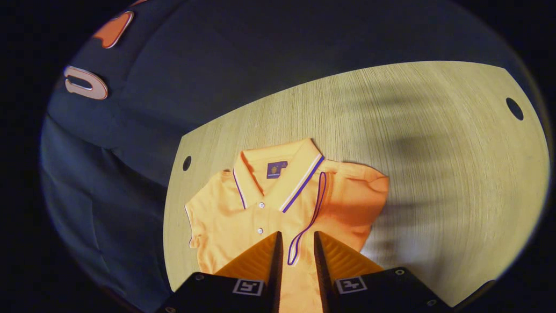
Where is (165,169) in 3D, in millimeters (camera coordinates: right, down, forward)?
(-481, 58, 620)

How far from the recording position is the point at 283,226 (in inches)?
8.73

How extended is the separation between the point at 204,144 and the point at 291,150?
287 mm

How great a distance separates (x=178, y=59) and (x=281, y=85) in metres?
0.21

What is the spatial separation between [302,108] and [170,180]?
0.51 meters

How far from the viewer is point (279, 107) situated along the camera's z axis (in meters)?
0.33

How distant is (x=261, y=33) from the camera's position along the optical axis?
18.8 cm

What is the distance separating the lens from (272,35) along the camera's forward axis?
194 millimetres

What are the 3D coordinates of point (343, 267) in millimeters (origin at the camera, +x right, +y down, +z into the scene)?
(38, 76, 79)

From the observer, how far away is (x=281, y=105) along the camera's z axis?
1.060 feet

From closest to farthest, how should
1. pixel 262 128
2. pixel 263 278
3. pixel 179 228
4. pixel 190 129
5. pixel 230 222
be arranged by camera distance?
pixel 263 278
pixel 230 222
pixel 262 128
pixel 179 228
pixel 190 129

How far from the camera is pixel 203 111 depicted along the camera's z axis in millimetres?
418

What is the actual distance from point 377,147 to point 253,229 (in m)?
0.23

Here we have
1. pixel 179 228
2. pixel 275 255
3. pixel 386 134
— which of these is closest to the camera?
pixel 275 255

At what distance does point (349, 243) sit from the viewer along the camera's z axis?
161mm

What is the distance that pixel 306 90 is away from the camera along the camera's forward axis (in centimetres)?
30.1

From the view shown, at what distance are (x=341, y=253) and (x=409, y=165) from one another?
144 millimetres

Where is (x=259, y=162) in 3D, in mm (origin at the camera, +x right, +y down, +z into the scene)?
(-32, 11, 298)

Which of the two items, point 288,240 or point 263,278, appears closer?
point 263,278

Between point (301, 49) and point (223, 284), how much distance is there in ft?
1.03

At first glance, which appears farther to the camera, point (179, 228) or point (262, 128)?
point (179, 228)

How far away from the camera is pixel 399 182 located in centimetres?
16.2

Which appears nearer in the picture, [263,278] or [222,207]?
[263,278]
